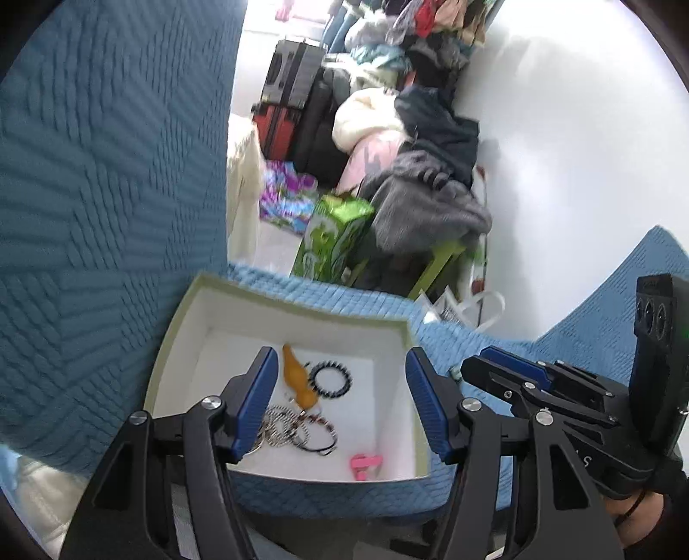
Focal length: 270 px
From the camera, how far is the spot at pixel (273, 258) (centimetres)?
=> 103.9 centimetres
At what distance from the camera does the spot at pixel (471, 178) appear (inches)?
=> 32.5 inches
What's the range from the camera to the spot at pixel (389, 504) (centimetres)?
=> 23.3 centimetres
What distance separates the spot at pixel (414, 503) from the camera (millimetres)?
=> 238 millimetres
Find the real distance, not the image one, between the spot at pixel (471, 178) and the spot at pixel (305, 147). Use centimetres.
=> 87.1 centimetres
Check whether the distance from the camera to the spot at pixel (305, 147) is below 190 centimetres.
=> yes
